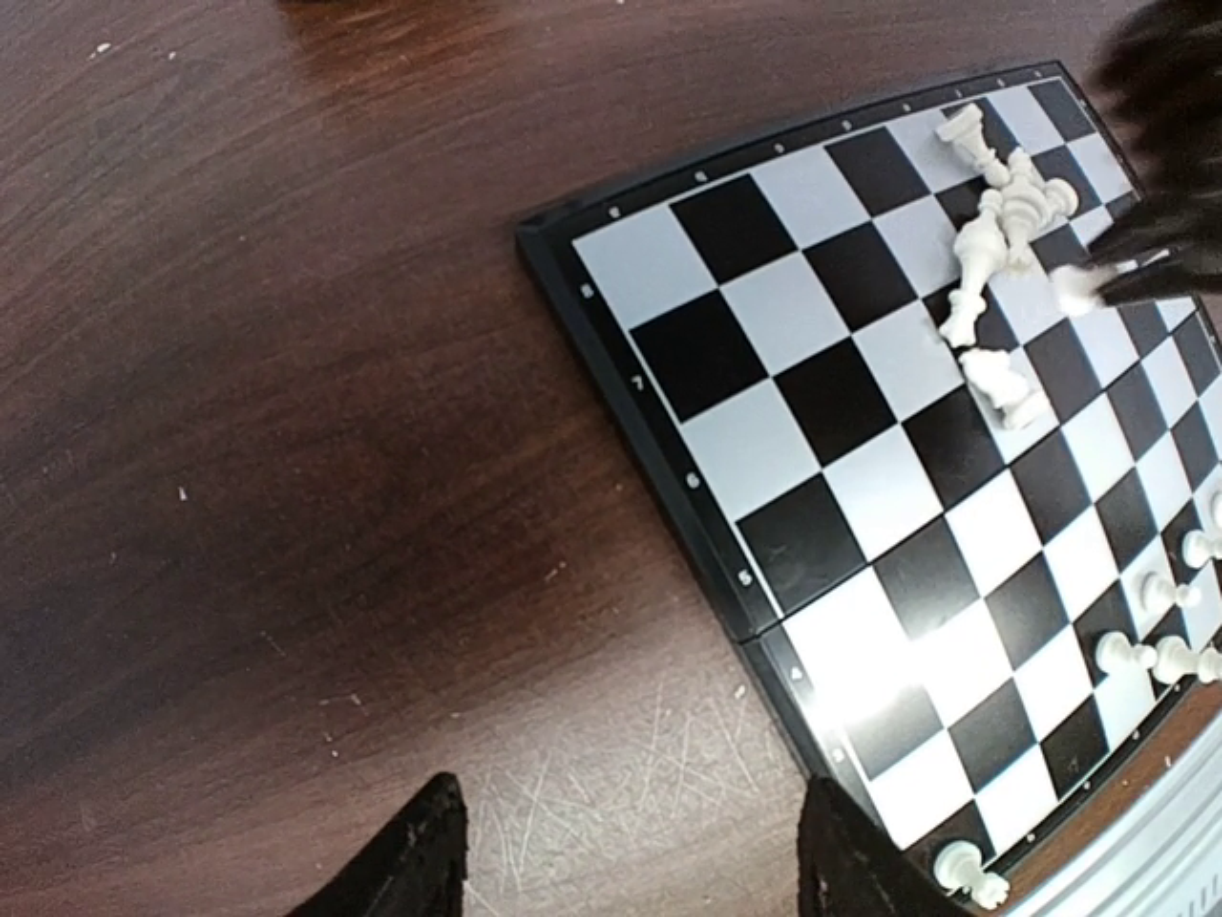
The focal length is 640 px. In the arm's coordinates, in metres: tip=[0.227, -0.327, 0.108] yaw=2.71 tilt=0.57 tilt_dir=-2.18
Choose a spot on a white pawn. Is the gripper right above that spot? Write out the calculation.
White pawn: pixel (961, 864)
Where the gripper would land: (598, 692)
Gap right in the picture: about 0.119 m
Gap up in the picture: about -0.065 m
Picture right, in the arm's axes = (cos(yaw), sin(yaw)) = (cos(2.71), sin(2.71)) = (-0.908, 0.418)
Picture up, in the arm's axes = (-sin(yaw), cos(yaw)) = (-0.418, -0.908)
Move = gap right * picture right + gap up * picture up = 0.119 * (-0.908, 0.418) + (-0.065) * (-0.418, -0.908) = (-0.081, 0.109) m
Target = tip + move = (0.227, -0.327) + (-0.081, 0.109) = (0.146, -0.218) m
Distance to move = sqrt((-0.081)^2 + 0.109^2) = 0.136 m
Lined up (within 0.02 m)? 0.136 >= 0.02, so no
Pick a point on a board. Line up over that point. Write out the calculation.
Board: pixel (919, 568)
Where the gripper would land: (598, 692)
Gap right in the picture: about 0.098 m
Gap up in the picture: about 0.038 m
Picture right, in the arm's axes = (cos(yaw), sin(yaw)) = (cos(2.71), sin(2.71)) = (-0.908, 0.418)
Picture up, in the arm's axes = (-sin(yaw), cos(yaw)) = (-0.418, -0.908)
Move = gap right * picture right + gap up * picture up = 0.098 * (-0.908, 0.418) + 0.038 * (-0.418, -0.908) = (-0.105, 0.006) m
Target = tip + move = (0.227, -0.327) + (-0.105, 0.006) = (0.122, -0.321) m
Distance to move = sqrt((-0.105)^2 + 0.006^2) = 0.105 m
Lined up already (within 0.02 m)? 0.105 >= 0.02, so no
